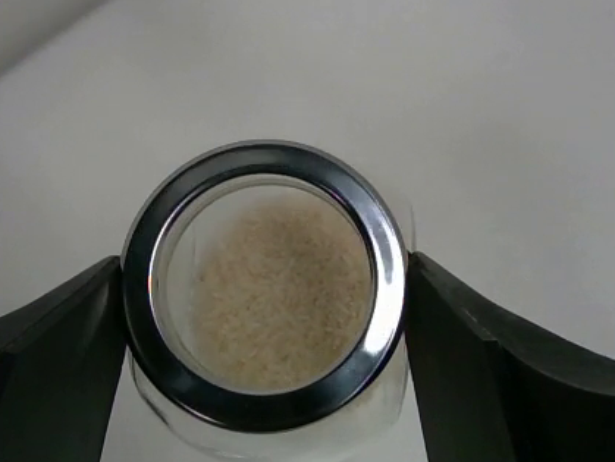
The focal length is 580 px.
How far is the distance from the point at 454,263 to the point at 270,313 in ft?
0.702

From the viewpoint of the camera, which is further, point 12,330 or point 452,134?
point 452,134

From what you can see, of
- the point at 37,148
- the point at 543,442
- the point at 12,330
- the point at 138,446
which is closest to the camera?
the point at 543,442

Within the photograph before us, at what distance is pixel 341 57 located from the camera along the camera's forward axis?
15.65 inches

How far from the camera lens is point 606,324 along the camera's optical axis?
1.017ft

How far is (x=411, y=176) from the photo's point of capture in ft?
1.179

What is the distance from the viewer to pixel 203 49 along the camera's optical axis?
1.410 feet

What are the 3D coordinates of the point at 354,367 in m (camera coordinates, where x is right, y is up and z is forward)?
(0.010, -0.030, 0.129)

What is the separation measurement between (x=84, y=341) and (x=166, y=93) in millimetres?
343

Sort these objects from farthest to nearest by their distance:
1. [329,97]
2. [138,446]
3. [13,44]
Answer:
[13,44]
[329,97]
[138,446]

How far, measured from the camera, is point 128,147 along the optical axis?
42.0 cm

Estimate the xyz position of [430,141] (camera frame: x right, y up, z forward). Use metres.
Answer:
(0.077, 0.056, 0.363)

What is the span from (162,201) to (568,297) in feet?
0.832

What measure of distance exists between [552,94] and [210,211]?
11.04 inches

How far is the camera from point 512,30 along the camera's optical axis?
0.372m

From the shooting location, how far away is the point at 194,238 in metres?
0.146

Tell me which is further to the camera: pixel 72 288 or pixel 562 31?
pixel 562 31

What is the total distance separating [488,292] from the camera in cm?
32.9

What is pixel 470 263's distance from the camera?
1.103 ft

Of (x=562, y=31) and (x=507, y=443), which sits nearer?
(x=507, y=443)

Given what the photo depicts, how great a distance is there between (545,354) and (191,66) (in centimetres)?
39.1

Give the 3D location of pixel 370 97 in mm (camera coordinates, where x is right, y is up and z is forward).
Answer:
(42, 89, 383)

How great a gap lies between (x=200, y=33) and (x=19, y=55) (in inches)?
6.87
